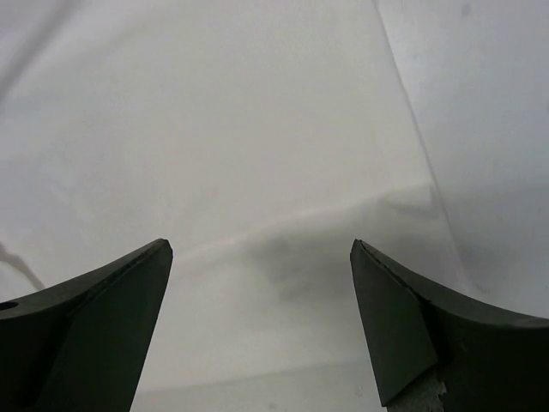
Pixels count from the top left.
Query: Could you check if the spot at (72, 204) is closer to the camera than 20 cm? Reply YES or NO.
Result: NO
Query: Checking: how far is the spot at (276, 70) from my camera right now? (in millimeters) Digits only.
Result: 235
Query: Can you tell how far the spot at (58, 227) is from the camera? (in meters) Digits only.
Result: 0.32
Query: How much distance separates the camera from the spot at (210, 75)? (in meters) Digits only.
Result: 0.25
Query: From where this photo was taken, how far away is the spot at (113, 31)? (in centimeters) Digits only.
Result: 27
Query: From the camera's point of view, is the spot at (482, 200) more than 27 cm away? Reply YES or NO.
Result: NO
